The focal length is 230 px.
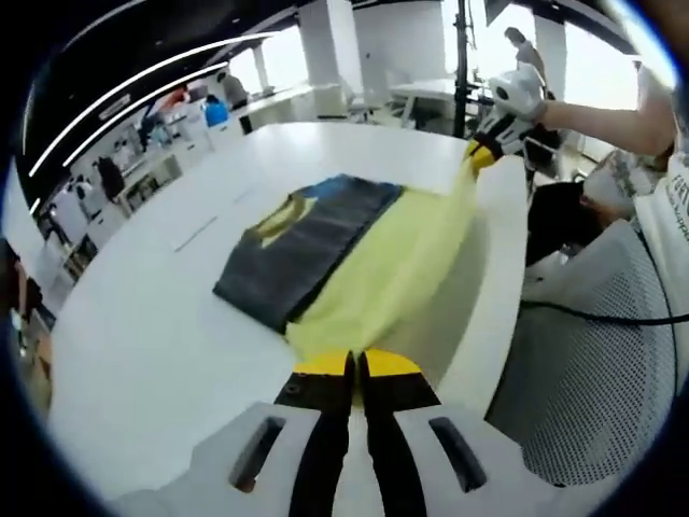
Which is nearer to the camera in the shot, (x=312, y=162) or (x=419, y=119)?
(x=312, y=162)

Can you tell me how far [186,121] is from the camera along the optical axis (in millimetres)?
1490

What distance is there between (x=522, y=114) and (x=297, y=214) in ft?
1.332

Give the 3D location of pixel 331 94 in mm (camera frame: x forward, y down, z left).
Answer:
(2776, -2362, 344)

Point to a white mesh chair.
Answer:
(603, 366)

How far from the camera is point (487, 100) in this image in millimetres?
583

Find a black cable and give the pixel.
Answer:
(603, 318)

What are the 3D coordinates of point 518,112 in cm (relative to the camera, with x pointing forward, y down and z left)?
(21.7, -20.4, -23.6)

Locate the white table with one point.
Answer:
(150,323)

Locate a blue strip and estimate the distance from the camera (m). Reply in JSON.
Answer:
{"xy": [323, 191], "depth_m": 0.436}

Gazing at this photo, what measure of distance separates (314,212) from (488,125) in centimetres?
33.3

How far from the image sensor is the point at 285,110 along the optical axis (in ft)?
8.137

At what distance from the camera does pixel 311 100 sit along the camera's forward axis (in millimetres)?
2619

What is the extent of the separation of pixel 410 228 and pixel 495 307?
17.0 centimetres

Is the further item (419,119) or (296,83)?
(296,83)

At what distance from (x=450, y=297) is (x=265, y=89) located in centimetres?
500.7

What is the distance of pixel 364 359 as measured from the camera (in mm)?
104

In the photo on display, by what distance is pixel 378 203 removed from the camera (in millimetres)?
388

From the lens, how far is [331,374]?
0.087m

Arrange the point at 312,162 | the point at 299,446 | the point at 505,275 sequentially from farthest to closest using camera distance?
1. the point at 312,162
2. the point at 505,275
3. the point at 299,446

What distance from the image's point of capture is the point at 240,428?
0.047 m

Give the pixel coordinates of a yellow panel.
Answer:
(409, 264)
